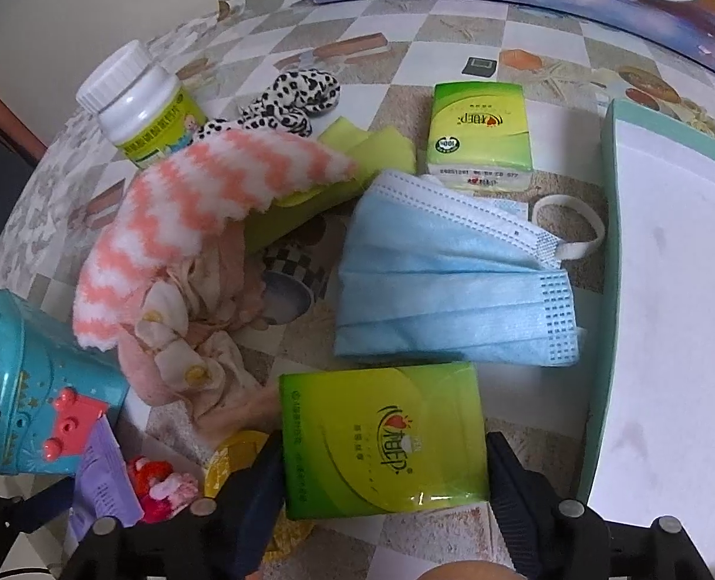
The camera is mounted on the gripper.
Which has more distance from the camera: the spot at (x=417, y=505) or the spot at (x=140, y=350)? spot at (x=140, y=350)
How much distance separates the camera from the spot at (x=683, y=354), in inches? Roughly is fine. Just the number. 4
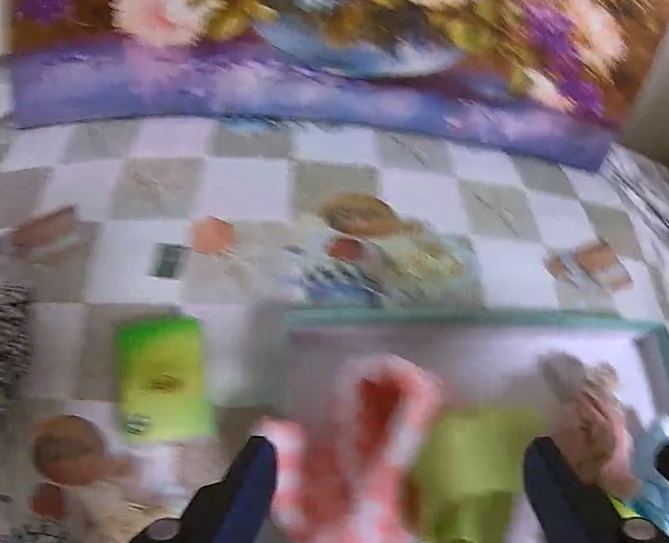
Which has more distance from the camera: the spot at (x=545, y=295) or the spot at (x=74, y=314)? spot at (x=545, y=295)
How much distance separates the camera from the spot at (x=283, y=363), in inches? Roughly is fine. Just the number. 10
